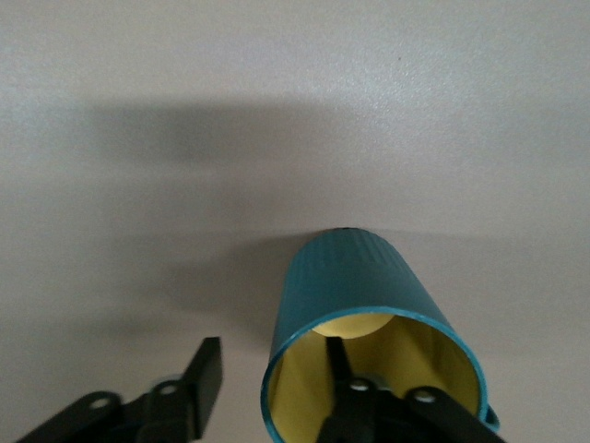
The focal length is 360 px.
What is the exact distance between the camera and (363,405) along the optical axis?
4.11 inches

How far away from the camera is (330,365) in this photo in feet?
0.44

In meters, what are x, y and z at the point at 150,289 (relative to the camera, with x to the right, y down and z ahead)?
(-0.092, 0.042, 0.223)

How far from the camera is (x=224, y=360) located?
0.776ft

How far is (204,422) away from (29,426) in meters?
0.22

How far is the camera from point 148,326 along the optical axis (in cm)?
23.0

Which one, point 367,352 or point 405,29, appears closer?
point 405,29

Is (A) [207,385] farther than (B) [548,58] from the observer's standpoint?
No

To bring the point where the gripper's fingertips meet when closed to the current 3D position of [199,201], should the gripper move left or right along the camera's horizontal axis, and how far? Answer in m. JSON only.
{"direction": "left", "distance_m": 0.045}

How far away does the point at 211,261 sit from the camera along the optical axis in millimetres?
217

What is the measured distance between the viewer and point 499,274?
0.702 feet

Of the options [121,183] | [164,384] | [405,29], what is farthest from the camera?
[121,183]

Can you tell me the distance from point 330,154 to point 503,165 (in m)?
0.10

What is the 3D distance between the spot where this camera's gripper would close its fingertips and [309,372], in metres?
0.04

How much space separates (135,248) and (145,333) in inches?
2.34

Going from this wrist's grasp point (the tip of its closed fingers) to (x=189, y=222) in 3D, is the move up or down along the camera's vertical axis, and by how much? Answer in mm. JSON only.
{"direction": "up", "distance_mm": 60}

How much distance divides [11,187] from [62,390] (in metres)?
0.14

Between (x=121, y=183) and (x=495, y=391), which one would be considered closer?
(x=121, y=183)

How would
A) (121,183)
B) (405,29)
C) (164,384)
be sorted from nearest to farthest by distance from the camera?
(164,384) < (405,29) < (121,183)

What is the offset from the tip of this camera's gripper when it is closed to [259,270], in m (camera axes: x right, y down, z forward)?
(-0.012, -0.031, 0.054)

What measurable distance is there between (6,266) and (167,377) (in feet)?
0.40

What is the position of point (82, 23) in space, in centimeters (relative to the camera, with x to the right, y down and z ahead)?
(-10.9, -10.1, 17.9)

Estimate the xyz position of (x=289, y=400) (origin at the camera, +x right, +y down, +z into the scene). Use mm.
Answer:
(-3, 82, 165)

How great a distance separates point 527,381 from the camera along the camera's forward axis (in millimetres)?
236

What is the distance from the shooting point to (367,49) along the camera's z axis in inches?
7.08

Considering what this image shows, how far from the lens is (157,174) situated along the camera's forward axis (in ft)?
0.66

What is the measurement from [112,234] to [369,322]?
0.17 m
